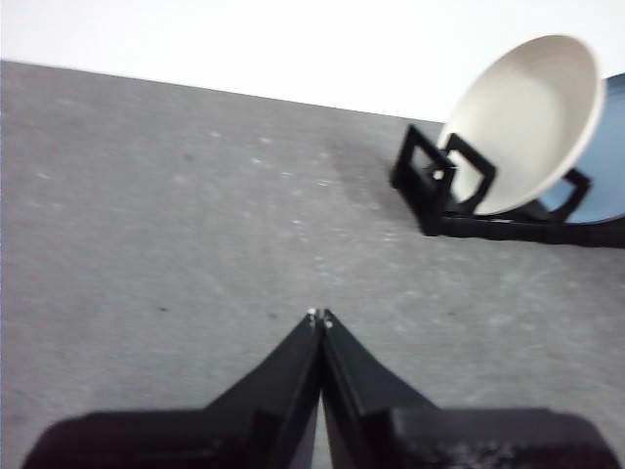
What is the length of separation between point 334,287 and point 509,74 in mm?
348

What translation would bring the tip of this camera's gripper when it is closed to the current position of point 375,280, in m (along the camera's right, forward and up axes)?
(0.047, 0.240, -0.012)

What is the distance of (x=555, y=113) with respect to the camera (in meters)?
0.455

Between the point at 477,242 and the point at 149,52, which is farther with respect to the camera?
the point at 149,52

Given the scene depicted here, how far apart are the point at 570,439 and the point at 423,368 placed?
0.854 feet

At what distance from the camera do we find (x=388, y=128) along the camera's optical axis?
0.727 metres

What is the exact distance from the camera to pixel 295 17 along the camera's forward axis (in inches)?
26.57

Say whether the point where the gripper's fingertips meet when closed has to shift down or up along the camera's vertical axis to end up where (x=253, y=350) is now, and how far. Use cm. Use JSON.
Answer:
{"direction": "down", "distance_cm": 4.7}

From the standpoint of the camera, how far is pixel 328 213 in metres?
0.452

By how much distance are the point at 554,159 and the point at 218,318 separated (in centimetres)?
34.4

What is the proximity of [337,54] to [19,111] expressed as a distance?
45.5 cm

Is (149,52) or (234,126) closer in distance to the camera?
(234,126)

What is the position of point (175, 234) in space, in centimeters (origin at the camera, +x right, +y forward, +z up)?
(-11.9, 36.6, 0.0)

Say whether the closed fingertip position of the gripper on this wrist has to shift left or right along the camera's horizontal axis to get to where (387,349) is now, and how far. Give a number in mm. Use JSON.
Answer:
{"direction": "right", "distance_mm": 47}

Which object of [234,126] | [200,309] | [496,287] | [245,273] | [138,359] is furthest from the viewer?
[234,126]

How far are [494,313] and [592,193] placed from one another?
0.236 metres

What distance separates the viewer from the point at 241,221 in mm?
405

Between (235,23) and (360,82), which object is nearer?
(235,23)

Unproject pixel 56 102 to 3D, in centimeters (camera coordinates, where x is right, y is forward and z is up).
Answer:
(-31.8, 53.7, 16.1)

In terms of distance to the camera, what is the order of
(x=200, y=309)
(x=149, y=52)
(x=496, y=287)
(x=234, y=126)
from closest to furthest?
(x=200, y=309)
(x=496, y=287)
(x=234, y=126)
(x=149, y=52)

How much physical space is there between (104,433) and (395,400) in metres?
0.049

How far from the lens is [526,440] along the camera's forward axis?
2.07 inches

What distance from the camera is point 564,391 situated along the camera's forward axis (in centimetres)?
31.1

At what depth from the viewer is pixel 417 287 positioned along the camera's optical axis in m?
0.377

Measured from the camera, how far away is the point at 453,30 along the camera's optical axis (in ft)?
2.425

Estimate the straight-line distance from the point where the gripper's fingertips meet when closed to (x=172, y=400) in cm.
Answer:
15.0

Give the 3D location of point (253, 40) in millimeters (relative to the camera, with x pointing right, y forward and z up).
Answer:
(-101, 682, 298)
